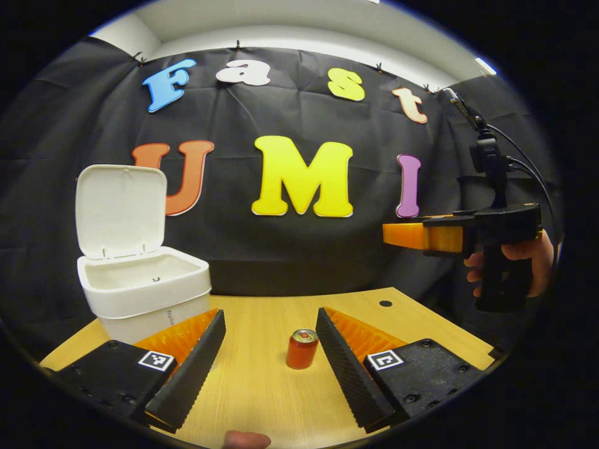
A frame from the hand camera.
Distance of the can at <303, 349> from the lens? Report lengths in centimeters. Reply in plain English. Estimated at 32.8 cm.
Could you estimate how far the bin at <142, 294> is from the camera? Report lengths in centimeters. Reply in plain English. The depth is 17.4 cm.
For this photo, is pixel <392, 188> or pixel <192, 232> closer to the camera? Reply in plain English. Pixel <192, 232> is the nearer one.
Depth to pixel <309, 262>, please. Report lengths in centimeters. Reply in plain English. 69.3 cm.
